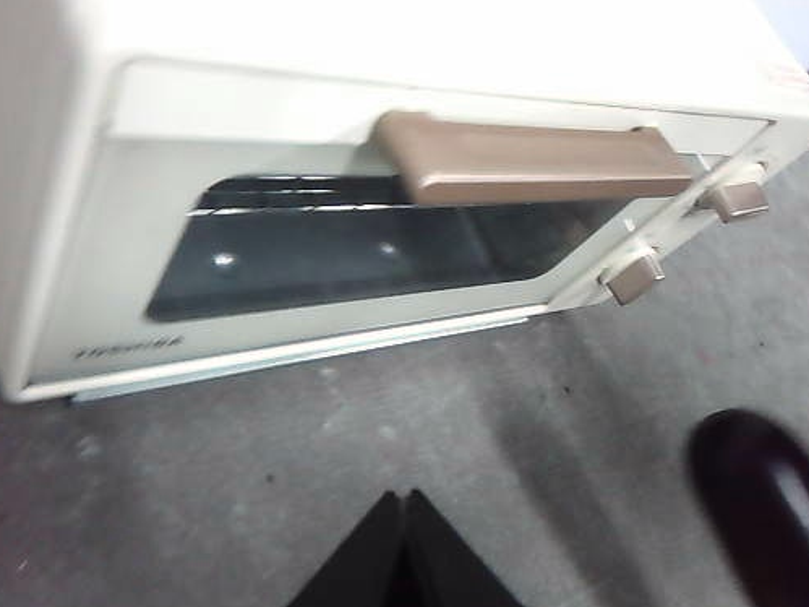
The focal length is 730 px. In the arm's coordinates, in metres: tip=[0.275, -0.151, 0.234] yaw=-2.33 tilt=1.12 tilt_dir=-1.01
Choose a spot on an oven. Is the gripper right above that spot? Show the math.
Oven: at (328, 120)
Spot straight below the gripper: below the image
Offset right in the image ≈ -0.017 m
Offset up in the image ≈ 0.119 m
Image right, in the arm's axes = (cos(yaw), sin(yaw)) = (cos(-2.33), sin(-2.33)) = (-0.688, -0.725)
Image up, in the arm's axes = (-sin(yaw), cos(yaw)) = (0.725, -0.688)
Move = offset right · image right + offset up · image up = -0.017 · (-0.688, -0.725) + 0.119 · (0.725, -0.688) = (0.098, -0.070) m
Goal = tip + move = (0.275, -0.151) + (0.098, -0.070) = (0.373, -0.221) m
Distance to move = √(0.098² + (-0.070)²) = 0.120 m
Lined up (within 0.02 m)? 0.120 ≥ 0.02, so no
